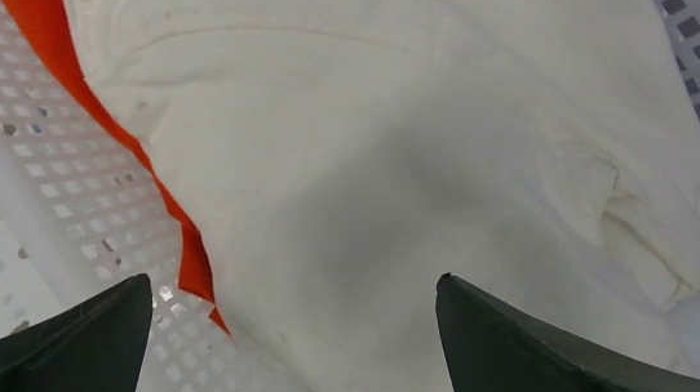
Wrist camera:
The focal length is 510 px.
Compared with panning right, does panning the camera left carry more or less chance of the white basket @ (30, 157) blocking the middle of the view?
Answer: more
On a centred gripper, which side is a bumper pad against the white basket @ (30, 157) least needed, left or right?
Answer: right
